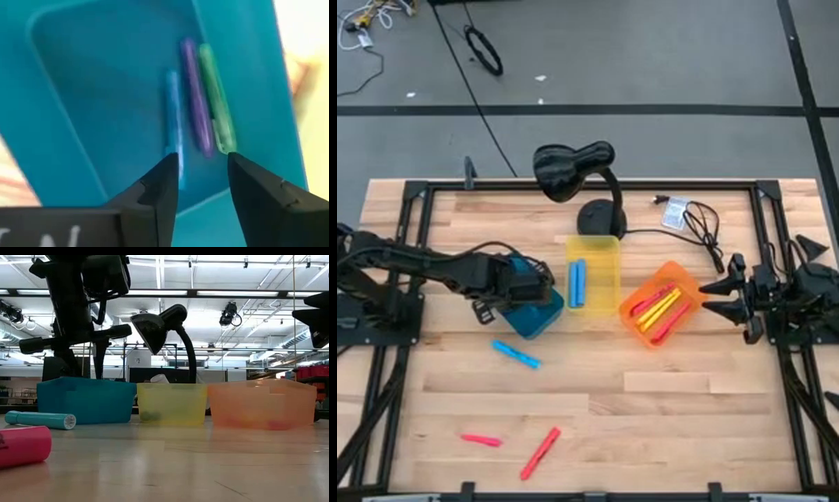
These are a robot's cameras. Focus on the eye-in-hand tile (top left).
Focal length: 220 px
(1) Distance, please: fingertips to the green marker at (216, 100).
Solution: 69 mm.
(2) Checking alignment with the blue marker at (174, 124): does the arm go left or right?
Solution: Left.
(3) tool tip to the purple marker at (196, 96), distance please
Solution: 67 mm.
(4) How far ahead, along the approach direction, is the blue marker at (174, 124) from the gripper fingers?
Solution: 63 mm.
